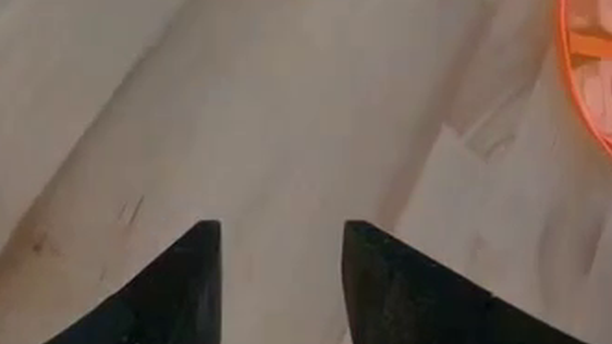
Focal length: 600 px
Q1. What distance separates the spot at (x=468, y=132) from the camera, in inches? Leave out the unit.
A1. 12.5

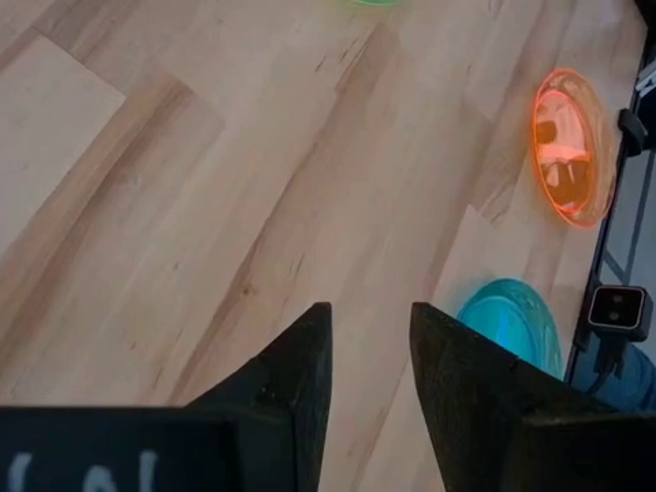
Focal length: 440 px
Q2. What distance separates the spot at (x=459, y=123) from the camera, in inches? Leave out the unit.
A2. 14.0

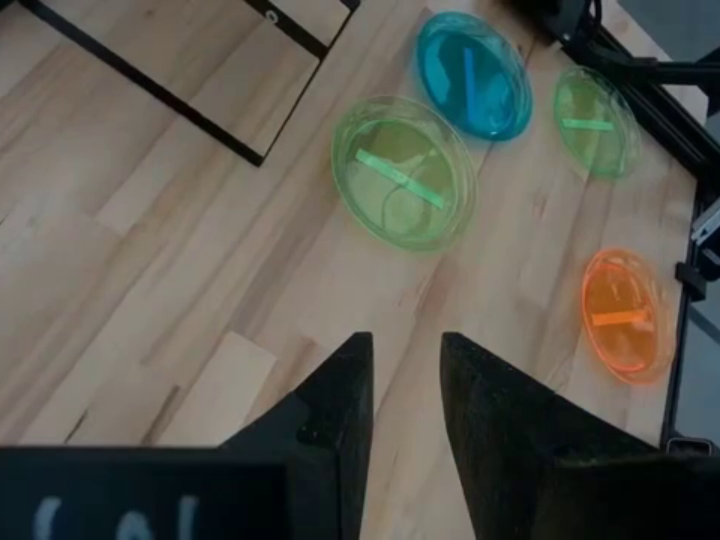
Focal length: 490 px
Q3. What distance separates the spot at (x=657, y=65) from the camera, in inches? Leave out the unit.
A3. 24.0

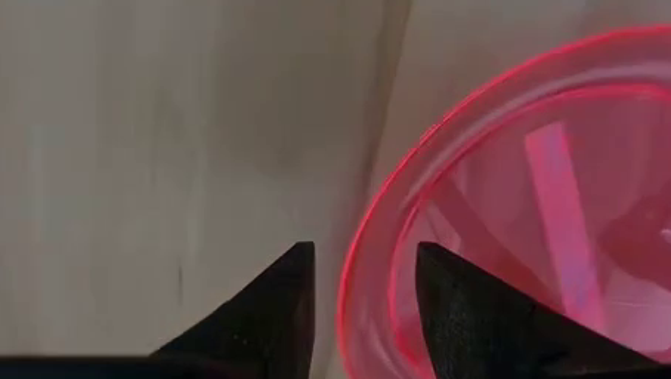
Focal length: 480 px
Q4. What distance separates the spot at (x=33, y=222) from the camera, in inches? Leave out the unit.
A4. 5.3

